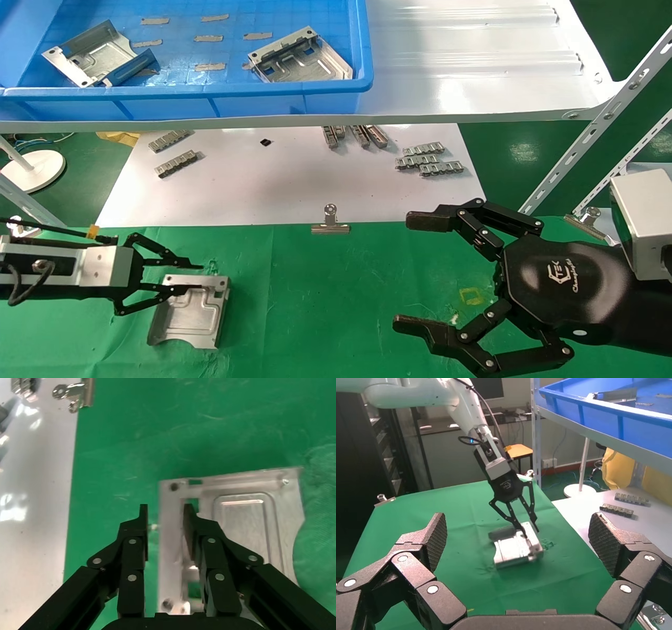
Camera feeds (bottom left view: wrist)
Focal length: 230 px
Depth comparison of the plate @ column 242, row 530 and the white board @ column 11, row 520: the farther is the white board.
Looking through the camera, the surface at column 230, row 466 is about 21.2 centimetres away.
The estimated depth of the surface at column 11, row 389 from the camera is 53.2 centimetres.
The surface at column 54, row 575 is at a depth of 34.9 centimetres.
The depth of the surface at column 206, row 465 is 21.9 centimetres.
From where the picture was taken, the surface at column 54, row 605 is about 7.9 centimetres away.
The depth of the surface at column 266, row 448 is 20.8 centimetres.
